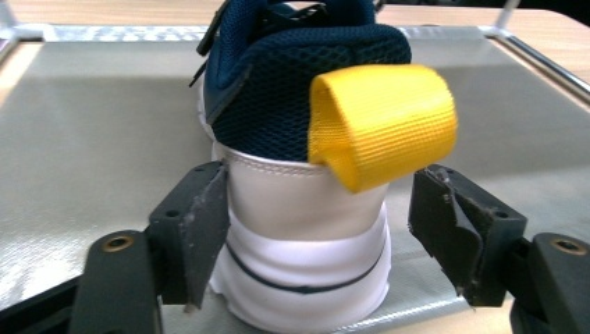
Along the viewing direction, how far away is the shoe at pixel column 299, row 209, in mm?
About 86 mm.
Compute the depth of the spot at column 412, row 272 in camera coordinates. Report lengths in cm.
About 13.9 cm.
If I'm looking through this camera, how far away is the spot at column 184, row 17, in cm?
About 29.7 cm.
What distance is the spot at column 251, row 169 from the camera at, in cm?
About 8.6 cm.
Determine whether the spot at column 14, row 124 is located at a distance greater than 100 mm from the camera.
Yes.
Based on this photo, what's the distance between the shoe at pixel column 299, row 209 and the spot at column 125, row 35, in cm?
About 26.2 cm.
